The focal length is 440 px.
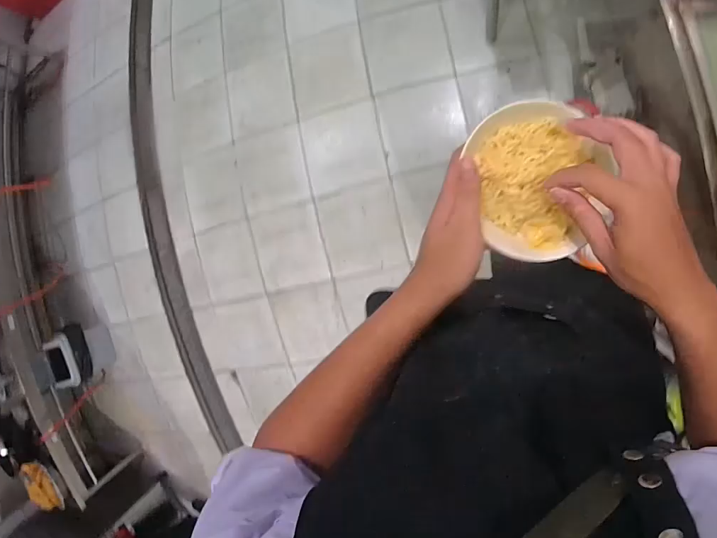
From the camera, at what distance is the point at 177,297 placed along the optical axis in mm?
1940

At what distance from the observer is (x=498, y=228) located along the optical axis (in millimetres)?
406

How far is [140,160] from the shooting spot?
1863mm

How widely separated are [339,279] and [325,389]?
123.4 centimetres

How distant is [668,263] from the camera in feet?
0.88

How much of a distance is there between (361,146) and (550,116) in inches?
47.32

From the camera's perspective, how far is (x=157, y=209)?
6.183 ft

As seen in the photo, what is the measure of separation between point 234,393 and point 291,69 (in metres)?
1.40

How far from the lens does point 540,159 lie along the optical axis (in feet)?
1.24

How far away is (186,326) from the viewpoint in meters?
1.96

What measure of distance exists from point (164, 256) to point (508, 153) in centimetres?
186.3

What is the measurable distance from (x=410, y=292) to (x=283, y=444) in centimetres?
20.2

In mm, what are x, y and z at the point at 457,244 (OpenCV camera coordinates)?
(87, -21, 376)

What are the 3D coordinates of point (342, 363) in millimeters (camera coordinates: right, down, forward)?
(-18, 90, 416)

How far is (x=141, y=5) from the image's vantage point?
1723 millimetres

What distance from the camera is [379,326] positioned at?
0.40 metres

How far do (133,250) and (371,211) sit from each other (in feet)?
4.08

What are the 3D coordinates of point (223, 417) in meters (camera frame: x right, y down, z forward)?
(-0.708, 0.724, 2.019)
